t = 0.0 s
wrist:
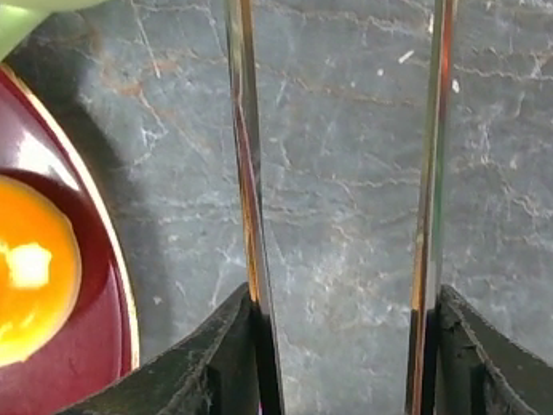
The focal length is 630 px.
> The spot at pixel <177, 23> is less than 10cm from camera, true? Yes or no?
No
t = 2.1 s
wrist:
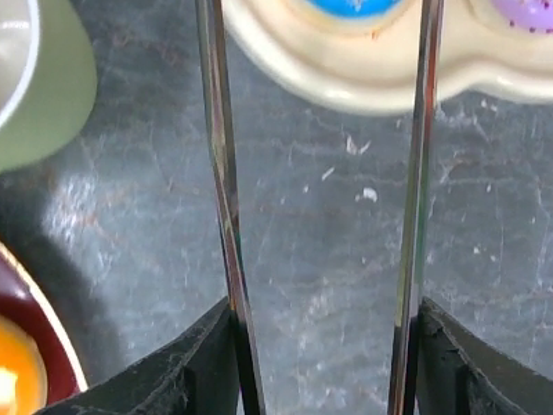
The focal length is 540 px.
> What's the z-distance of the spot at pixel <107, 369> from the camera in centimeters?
26.2cm
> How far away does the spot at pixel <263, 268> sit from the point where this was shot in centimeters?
26.6cm
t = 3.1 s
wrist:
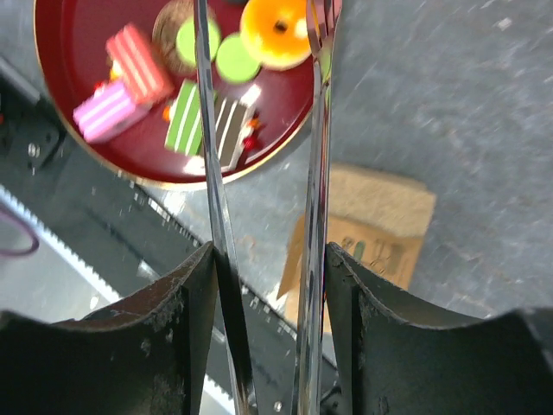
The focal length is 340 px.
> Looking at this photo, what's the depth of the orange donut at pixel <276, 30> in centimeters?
29.8cm
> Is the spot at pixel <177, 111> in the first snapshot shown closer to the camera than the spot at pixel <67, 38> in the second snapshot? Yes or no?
No
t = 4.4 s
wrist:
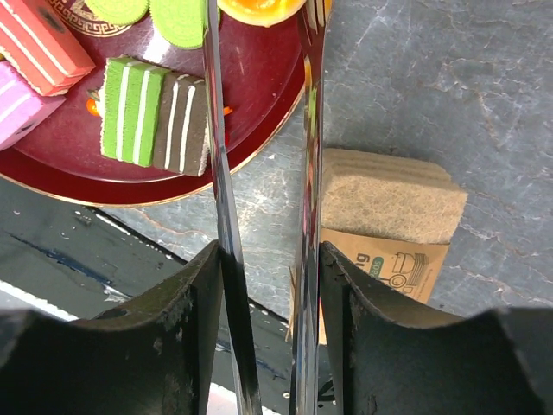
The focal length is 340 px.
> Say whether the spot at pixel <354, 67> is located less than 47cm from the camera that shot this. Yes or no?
Yes
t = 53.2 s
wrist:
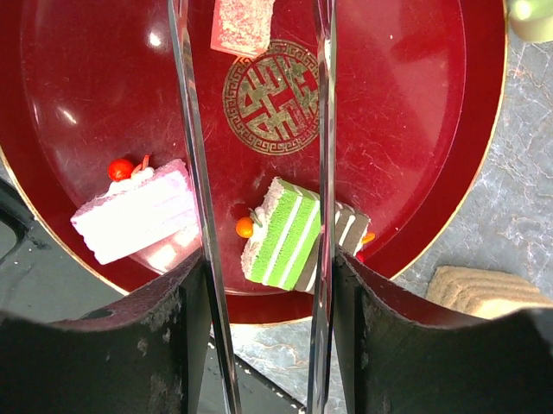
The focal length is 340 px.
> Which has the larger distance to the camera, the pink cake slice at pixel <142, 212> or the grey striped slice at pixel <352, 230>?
The grey striped slice
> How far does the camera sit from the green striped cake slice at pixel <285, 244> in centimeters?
21.5cm
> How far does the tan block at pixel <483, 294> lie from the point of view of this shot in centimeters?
25.9cm
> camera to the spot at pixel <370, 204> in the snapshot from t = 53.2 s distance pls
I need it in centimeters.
25.4cm
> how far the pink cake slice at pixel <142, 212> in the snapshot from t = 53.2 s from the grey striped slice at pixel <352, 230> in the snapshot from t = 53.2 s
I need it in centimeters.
13.2cm
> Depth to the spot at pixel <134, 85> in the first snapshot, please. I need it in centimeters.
26.2cm
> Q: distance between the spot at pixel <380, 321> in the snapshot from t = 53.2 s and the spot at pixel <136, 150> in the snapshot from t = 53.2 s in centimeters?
17.6cm
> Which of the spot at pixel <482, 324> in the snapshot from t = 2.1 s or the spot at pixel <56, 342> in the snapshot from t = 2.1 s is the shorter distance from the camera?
The spot at pixel <56, 342> in the snapshot from t = 2.1 s
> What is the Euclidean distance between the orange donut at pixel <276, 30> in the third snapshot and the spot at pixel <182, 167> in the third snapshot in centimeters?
16.2cm
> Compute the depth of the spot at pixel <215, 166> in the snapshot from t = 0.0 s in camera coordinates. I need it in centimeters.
26.7cm
